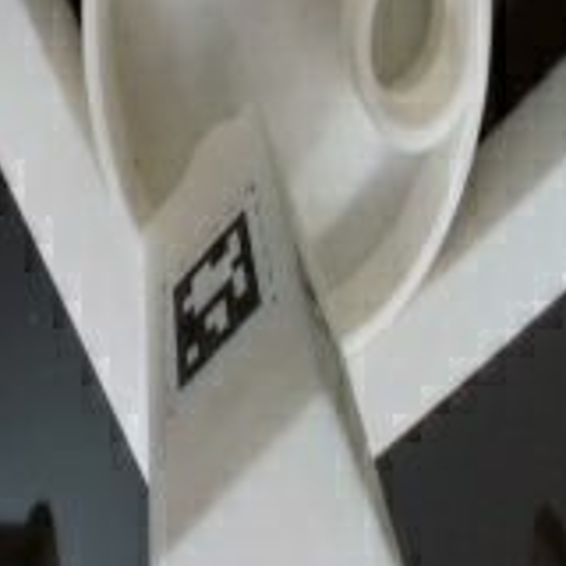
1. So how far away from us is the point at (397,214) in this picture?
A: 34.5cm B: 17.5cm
B
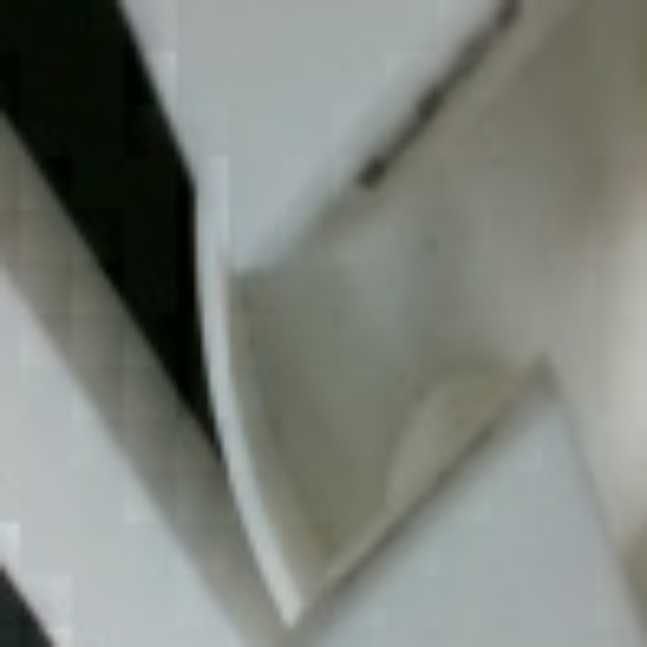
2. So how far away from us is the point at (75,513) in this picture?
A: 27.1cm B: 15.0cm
B
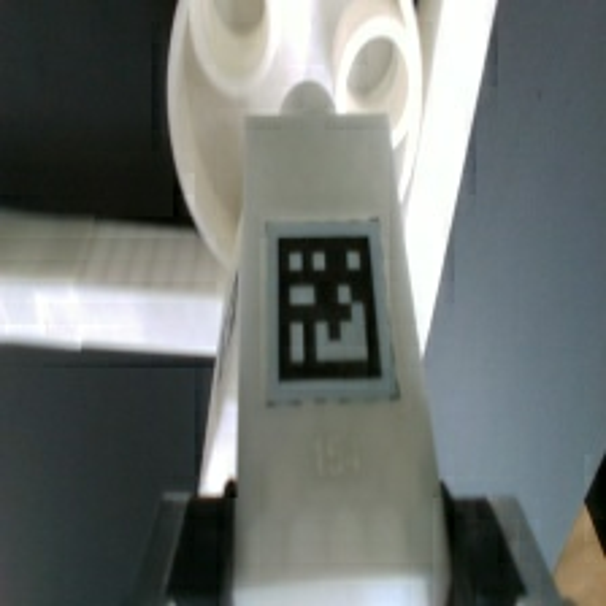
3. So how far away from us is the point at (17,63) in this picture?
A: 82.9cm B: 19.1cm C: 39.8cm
B
